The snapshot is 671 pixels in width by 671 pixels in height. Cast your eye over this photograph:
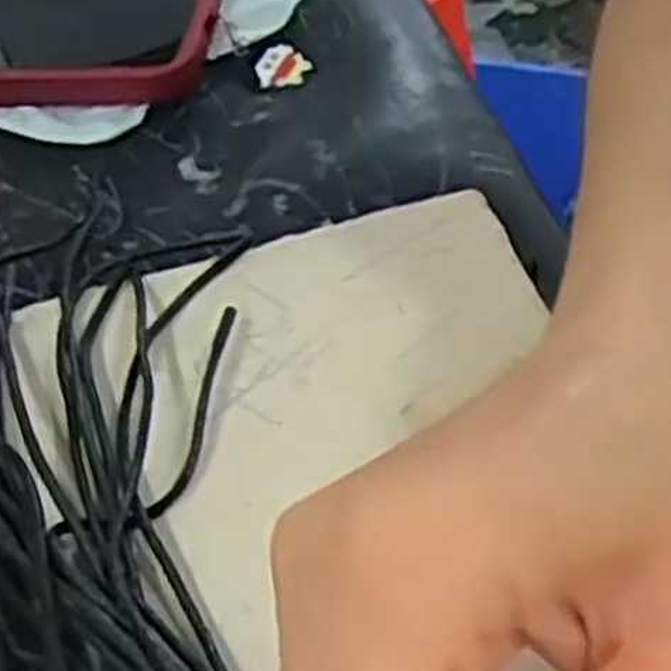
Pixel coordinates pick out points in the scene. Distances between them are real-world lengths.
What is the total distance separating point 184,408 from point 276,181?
0.391ft

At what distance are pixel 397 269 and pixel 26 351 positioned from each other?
10.6cm

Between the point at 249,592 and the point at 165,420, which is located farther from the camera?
the point at 165,420

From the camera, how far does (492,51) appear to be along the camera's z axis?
189.4 centimetres

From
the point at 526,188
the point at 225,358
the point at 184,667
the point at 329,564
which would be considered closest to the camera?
the point at 329,564

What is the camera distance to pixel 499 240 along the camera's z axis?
1.097 ft

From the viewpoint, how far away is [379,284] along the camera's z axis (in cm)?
32.9

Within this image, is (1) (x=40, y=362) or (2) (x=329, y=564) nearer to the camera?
(2) (x=329, y=564)

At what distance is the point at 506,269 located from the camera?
32.5 cm

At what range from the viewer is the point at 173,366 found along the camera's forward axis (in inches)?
12.33

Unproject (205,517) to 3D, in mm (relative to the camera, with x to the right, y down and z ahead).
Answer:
(-31, 44, 277)

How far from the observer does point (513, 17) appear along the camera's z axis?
1.961 metres

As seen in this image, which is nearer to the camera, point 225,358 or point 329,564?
point 329,564

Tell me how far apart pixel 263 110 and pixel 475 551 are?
1.044 feet

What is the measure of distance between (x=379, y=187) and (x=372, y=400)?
11.2 cm

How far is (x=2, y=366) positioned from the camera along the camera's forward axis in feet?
1.025

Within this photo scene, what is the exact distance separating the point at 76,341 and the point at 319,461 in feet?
0.263

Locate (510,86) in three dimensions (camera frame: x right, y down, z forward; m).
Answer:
(0.211, -0.296, 1.357)

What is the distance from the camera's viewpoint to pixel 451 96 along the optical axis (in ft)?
1.390

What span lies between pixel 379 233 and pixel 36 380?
0.348 ft

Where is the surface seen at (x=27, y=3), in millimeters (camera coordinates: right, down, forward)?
(-128, -139, 508)

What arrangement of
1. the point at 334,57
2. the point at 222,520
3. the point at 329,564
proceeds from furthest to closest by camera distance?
the point at 334,57, the point at 222,520, the point at 329,564

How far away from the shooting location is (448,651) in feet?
0.437
